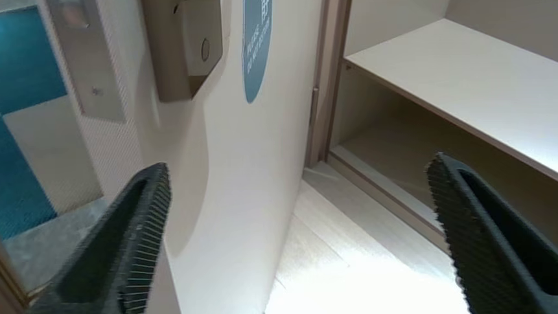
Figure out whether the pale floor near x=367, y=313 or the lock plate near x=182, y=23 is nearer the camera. the lock plate
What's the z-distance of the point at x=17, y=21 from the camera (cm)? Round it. 251cm
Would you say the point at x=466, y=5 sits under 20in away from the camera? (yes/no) no
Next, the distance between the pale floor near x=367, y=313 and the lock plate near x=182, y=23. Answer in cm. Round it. 100cm
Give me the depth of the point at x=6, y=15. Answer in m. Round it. 2.55m
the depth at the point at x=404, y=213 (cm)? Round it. 131cm
